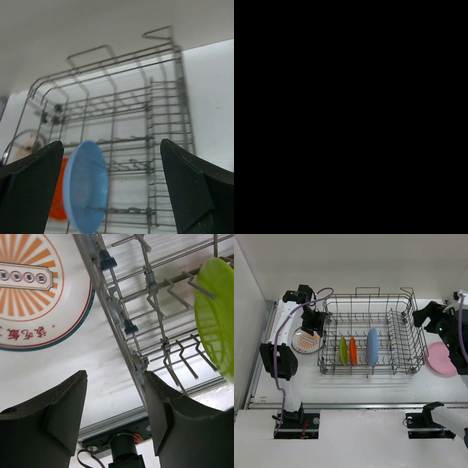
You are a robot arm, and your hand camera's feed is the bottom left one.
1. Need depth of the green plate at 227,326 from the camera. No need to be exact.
0.18 m
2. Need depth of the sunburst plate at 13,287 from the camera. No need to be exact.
0.24 m
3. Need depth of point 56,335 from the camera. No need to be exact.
0.27 m
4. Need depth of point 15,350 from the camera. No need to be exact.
0.27 m
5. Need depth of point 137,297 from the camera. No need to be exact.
0.29 m
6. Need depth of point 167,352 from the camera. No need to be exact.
0.35 m
